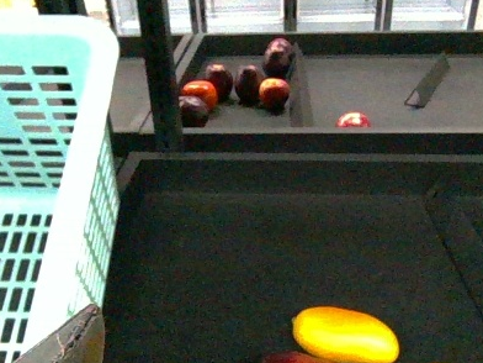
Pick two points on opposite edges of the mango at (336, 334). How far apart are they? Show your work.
Physical span ≈ 12.5 cm
Opposite edges: (292, 328), (398, 344)
Span in the image = √((398 − 292)² + (344 − 328)²) = 107 px
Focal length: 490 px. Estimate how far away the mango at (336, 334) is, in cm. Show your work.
Distance = focal length × physical span ÷ span in the image = 490 × 12.5 ÷ 107 = 57.2 cm
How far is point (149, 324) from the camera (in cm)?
62.1
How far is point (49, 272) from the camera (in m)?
0.26
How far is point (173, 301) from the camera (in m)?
0.66
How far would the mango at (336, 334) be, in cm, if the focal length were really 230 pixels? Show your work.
Distance = focal length × physical span ÷ span in the image = 230 × 12.5 ÷ 107 = 26.9 cm
